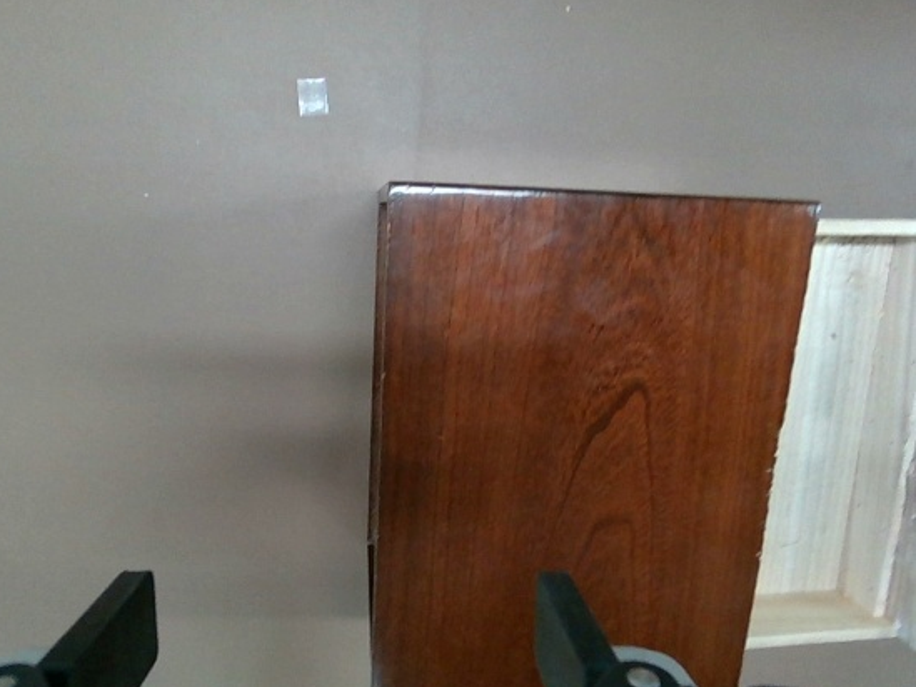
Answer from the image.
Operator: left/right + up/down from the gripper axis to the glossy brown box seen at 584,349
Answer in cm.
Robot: 12.8 right / 3.9 up
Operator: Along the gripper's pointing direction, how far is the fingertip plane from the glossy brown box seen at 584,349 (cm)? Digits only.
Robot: 22.9
